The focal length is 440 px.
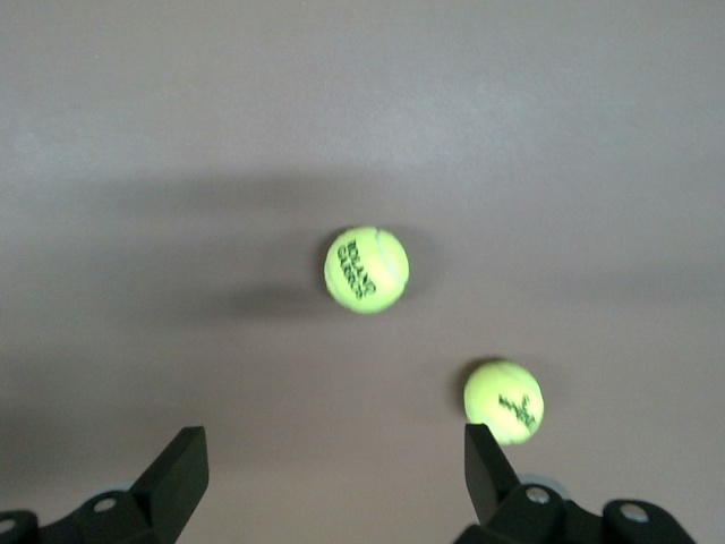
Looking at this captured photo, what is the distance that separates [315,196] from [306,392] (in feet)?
0.605

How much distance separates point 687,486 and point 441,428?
0.878ft

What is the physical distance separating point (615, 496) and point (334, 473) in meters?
0.293

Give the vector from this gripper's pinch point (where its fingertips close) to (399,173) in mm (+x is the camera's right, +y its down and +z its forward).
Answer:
(39, -144, 205)

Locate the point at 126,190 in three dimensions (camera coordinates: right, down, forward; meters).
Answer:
(-0.202, -0.070, 0.368)

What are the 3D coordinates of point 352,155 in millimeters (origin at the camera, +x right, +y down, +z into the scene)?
(-10, -98, 364)

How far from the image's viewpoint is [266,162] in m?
0.364

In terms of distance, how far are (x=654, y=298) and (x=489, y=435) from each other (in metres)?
0.346

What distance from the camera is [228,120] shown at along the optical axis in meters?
0.356

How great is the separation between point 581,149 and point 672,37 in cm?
10.6

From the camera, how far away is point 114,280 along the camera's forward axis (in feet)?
1.268

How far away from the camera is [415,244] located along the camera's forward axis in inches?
15.10

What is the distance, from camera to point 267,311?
0.396 metres

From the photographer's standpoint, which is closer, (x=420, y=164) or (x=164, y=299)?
(x=420, y=164)

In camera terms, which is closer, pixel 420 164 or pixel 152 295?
pixel 420 164

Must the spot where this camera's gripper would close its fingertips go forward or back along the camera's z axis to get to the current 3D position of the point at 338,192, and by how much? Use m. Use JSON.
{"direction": "forward", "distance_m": 0.207}

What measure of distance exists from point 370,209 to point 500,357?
0.185 meters

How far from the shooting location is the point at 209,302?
15.47 inches

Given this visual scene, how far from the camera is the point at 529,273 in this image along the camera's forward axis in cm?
39.2

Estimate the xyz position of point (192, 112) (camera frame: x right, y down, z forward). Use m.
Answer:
(-0.140, -0.131, 0.354)

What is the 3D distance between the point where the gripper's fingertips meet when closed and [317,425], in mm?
278

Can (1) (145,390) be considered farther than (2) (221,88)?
Yes

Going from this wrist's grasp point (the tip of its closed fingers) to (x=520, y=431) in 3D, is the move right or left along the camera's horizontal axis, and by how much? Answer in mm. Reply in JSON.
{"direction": "right", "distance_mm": 140}

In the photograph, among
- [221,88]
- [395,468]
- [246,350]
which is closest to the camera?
[221,88]

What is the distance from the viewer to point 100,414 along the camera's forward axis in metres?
0.418

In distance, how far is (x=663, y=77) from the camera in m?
0.353

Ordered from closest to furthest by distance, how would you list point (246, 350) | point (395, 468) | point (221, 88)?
point (221, 88)
point (246, 350)
point (395, 468)
